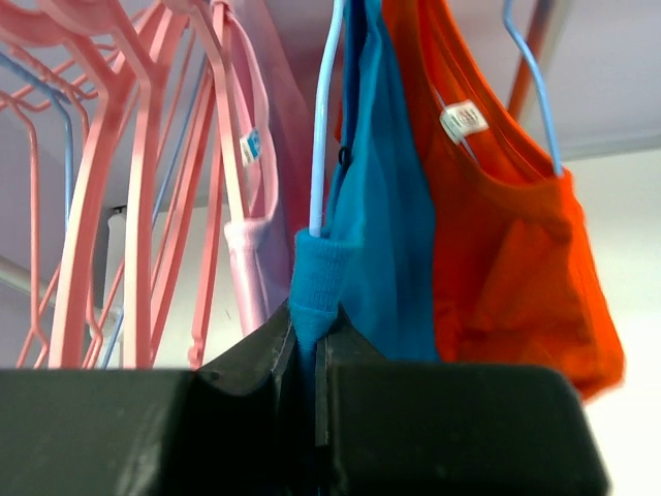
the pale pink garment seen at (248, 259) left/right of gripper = left
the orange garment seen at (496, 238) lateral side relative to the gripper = right
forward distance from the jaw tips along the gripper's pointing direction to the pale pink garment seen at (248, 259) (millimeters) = 36
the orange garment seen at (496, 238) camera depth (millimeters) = 287
